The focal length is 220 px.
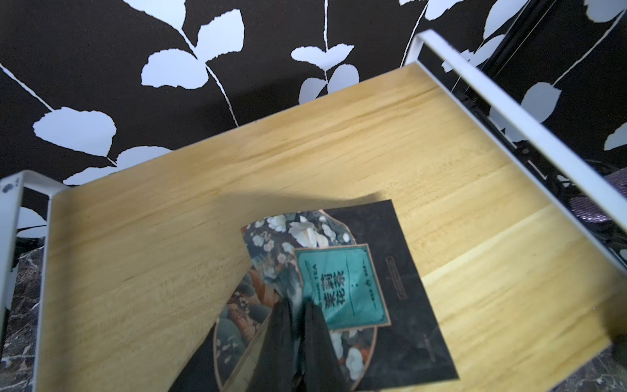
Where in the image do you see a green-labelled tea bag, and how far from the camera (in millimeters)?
[342,288], 98 millimeters

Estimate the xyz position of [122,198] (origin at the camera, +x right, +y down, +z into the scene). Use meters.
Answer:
(-0.120, 0.005, 0.142)

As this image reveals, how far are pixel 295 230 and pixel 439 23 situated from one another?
532 millimetres

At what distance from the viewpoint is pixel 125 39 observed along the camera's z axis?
27.7 cm

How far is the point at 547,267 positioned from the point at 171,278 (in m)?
0.204

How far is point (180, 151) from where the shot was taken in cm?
15.7

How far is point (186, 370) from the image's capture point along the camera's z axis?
10.2 centimetres

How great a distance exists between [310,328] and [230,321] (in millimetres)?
50

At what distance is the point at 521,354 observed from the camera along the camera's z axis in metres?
0.102

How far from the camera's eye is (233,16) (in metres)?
0.301

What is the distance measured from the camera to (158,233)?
5.20 inches

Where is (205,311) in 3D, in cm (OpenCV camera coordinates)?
(-5.3, 5.9, 11.4)

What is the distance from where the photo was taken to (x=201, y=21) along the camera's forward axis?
0.292m

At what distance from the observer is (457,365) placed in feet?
0.332

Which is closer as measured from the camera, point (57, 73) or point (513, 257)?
point (513, 257)

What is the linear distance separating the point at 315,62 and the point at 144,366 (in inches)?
17.06

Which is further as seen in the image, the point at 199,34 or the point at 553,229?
the point at 199,34
